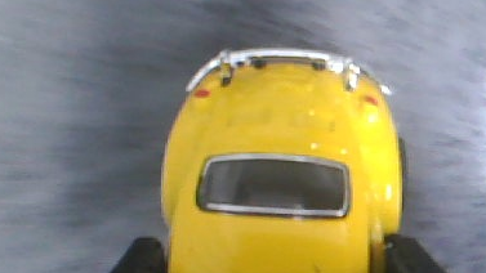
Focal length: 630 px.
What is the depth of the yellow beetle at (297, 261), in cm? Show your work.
True size ≈ 3.5 cm
Edge pixels: (169, 259), (382, 263)
Apparent size = √((382 − 169)² + (263 − 259)²) = 213 px
Depth = focal length × true size ÷ apparent size = 630 × 3.5 ÷ 213 = 10.4 cm
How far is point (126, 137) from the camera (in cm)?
15.6
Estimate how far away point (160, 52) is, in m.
0.15
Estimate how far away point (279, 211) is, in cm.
9.6
